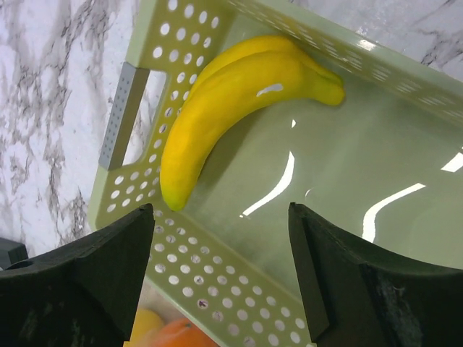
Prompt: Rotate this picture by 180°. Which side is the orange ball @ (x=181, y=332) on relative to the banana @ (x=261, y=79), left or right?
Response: Right

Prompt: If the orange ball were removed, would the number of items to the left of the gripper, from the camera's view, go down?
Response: Yes

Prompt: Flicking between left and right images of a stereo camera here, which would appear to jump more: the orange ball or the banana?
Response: The banana

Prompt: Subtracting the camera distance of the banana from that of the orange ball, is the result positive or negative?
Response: Positive

